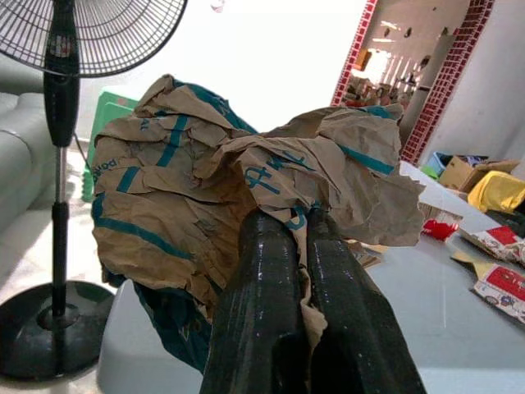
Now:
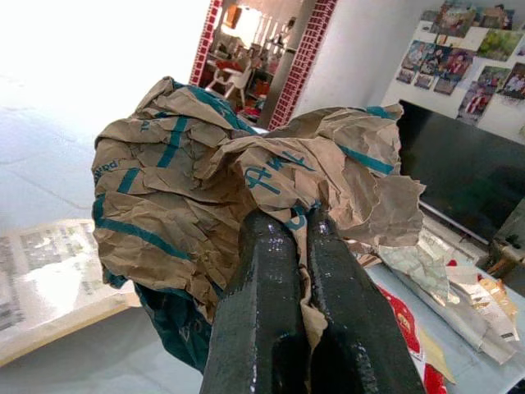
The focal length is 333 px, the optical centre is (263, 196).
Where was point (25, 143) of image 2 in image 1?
hidden
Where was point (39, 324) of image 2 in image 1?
hidden
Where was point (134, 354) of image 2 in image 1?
hidden
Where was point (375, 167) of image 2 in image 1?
moved
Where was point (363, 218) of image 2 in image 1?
moved
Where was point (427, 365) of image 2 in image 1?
out of view
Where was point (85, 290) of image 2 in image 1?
hidden
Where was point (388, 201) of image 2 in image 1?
moved
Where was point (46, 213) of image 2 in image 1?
hidden
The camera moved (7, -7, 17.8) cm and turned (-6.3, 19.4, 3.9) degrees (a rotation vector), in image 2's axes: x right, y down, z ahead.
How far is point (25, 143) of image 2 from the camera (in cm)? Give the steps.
Match in image 1: hidden, so can't triangulate
Depth ≈ 44.6 cm
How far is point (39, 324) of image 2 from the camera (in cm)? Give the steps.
Match in image 1: hidden, so can't triangulate
Depth ≈ 21.4 cm
